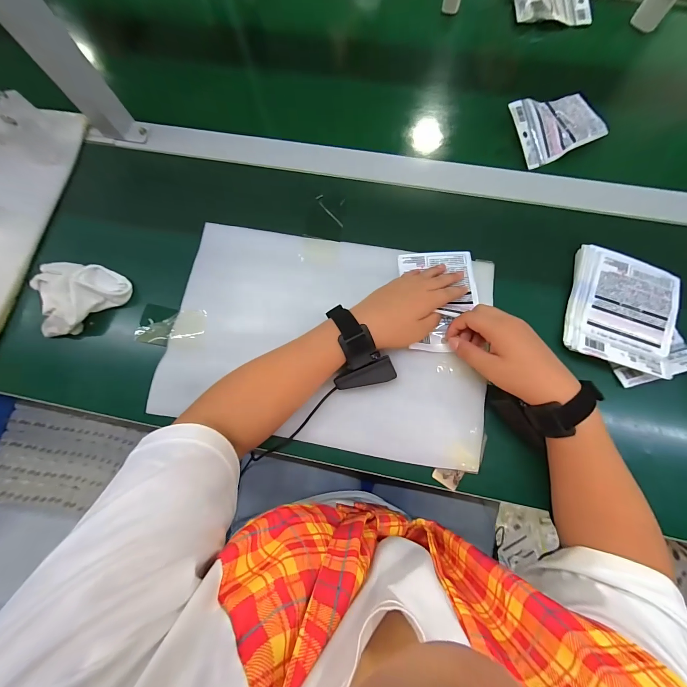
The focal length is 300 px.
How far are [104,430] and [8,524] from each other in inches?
9.26

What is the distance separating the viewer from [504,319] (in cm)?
33.2

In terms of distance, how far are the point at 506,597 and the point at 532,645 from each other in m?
0.034

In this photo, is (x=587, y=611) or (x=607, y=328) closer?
(x=587, y=611)

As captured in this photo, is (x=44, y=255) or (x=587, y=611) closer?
(x=587, y=611)

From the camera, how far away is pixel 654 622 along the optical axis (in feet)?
0.784

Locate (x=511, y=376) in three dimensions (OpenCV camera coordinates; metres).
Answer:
(0.175, 0.034, 0.312)

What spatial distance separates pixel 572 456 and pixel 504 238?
44.1cm

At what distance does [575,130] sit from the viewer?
1.444 feet

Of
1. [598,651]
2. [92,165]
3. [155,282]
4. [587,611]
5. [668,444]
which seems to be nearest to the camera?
[598,651]

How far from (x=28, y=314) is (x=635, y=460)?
83.2cm

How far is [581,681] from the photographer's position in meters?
0.199

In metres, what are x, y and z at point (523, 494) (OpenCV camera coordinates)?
(0.206, 0.171, 0.345)

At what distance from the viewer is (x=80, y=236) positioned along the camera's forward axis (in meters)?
0.499

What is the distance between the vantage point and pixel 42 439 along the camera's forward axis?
1.920ft

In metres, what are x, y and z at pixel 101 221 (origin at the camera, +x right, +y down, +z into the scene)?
(-0.410, -0.209, 0.524)

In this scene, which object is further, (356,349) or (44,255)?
(44,255)

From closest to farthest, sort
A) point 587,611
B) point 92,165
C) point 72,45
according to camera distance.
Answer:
point 587,611, point 72,45, point 92,165

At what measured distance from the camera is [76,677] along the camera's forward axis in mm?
132

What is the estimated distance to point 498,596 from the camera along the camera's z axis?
0.899 ft

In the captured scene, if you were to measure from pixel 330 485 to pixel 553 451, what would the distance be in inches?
13.04

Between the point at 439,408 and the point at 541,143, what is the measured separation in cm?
43.2

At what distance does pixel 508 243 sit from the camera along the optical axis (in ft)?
1.955
